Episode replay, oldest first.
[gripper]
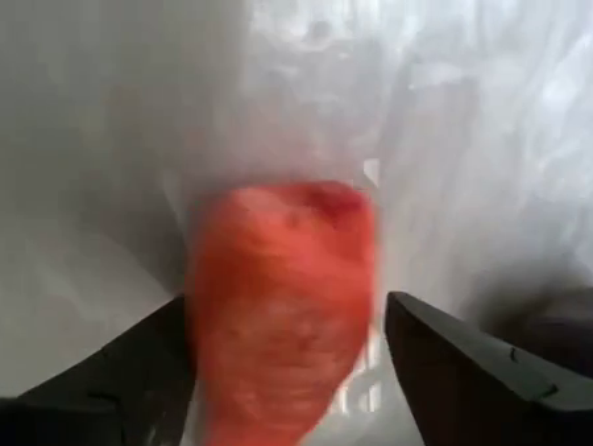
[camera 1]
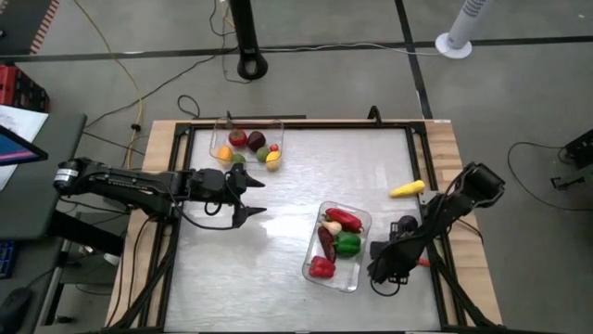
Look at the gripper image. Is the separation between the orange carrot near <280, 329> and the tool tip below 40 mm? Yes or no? Yes.
